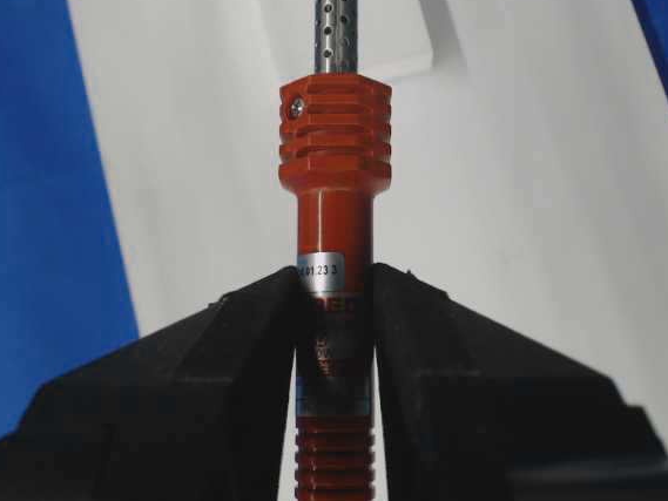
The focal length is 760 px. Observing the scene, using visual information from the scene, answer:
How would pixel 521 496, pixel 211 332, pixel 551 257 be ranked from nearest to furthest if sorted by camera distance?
pixel 521 496, pixel 211 332, pixel 551 257

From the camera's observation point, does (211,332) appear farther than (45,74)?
No

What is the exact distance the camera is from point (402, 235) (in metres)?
0.30

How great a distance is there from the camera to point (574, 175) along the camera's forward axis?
297 mm

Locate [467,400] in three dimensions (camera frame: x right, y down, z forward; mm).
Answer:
(14, 16, 80)

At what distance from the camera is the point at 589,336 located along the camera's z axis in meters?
0.28

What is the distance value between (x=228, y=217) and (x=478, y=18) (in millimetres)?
130

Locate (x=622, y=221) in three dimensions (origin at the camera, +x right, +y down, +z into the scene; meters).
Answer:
(0.111, -0.011, 0.292)

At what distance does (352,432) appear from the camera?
0.497 feet

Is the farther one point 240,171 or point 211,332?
point 240,171

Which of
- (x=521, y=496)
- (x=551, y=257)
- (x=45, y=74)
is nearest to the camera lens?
(x=521, y=496)

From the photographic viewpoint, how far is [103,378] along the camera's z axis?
88mm

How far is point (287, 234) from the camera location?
0.980 feet

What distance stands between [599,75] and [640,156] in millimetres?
37

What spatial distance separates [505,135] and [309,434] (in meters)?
0.18

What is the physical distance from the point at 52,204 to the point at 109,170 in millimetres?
31

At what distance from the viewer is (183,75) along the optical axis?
31.4cm

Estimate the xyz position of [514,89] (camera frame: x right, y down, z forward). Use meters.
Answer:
(0.072, -0.064, 0.304)

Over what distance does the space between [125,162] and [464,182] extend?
0.14 meters

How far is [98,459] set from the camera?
73 mm

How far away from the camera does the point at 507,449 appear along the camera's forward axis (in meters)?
0.07

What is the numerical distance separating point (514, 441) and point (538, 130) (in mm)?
244
